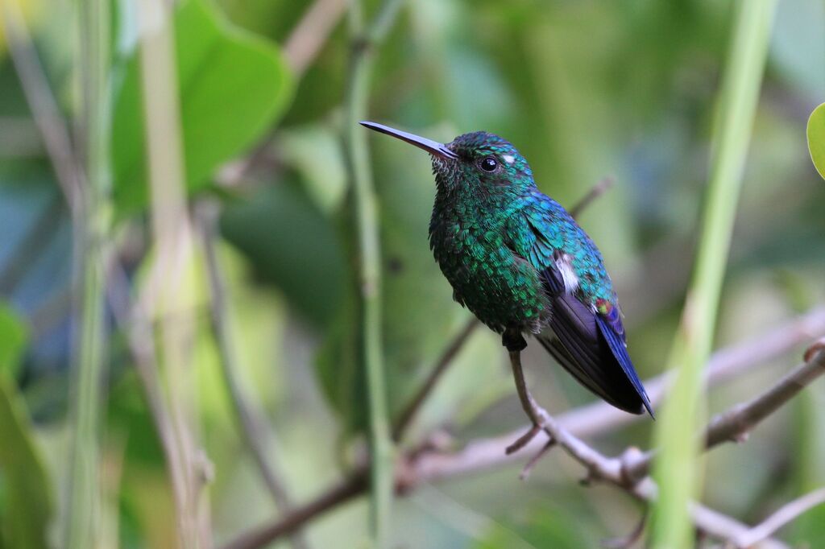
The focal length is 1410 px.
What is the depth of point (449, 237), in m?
0.188
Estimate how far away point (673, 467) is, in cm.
14.4
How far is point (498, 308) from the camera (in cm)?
18.9
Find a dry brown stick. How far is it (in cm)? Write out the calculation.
Pixel: (433, 379)
Edges: (392, 439), (475, 318)
Size in the image = √((475 - 392)² + (439 - 318)²) = 147 px
Real size ≈ 2.9 cm
Depth = focal length × real size / size in the image = 1410 × 2.9 / 147 = 27.8 cm
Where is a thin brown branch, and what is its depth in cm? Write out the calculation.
Pixel: (146, 369)
Edges: (111, 253), (180, 503)
Size in the image = √((180 - 111)² + (503 - 253)²) = 259 px
Real size ≈ 6.0 cm
Depth = focal length × real size / size in the image = 1410 × 6.0 / 259 = 32.7 cm
